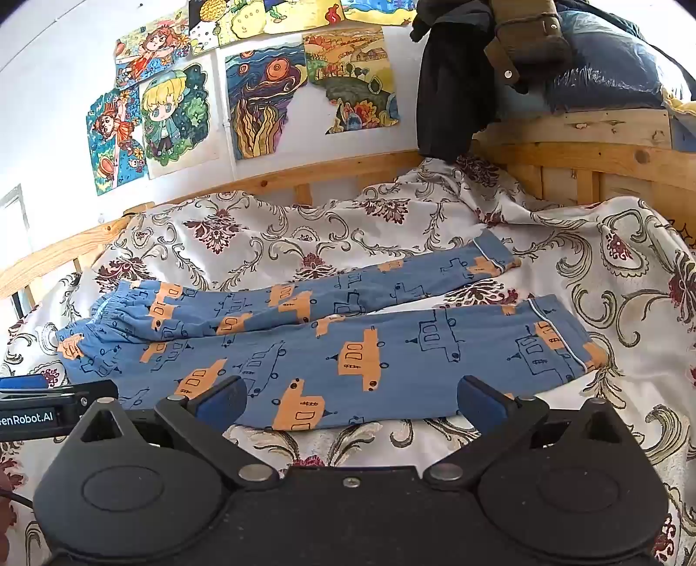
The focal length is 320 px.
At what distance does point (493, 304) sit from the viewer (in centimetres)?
37.0

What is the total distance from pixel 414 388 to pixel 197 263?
0.536m

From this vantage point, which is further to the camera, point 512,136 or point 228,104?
point 228,104

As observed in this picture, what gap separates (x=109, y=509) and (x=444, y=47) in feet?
2.583

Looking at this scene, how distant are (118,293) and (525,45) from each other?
2.784 feet

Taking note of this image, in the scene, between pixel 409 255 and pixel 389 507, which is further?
pixel 409 255

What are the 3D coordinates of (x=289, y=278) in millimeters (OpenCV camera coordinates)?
(-118, -45, 618)

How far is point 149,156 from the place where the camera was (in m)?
0.875

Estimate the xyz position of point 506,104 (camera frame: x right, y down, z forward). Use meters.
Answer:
(0.346, -0.441, 0.577)

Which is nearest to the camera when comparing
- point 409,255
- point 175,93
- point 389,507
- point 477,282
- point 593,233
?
point 389,507

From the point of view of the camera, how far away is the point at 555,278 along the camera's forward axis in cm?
35.2

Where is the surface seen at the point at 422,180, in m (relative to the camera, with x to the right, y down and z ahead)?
(0.171, -0.296, 0.750)

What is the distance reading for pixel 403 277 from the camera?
0.496 meters

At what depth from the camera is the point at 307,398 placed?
0.953 ft

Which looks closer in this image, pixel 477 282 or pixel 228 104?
pixel 477 282

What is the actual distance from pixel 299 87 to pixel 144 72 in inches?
22.63

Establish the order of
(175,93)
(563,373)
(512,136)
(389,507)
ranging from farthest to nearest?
(175,93)
(512,136)
(563,373)
(389,507)

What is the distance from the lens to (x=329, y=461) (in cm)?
22.9

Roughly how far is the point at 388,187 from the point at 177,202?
674 mm

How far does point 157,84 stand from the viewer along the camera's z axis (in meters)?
0.781

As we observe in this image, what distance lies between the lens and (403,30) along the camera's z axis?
79.8cm

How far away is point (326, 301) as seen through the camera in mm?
428

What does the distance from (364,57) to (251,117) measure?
0.409 meters
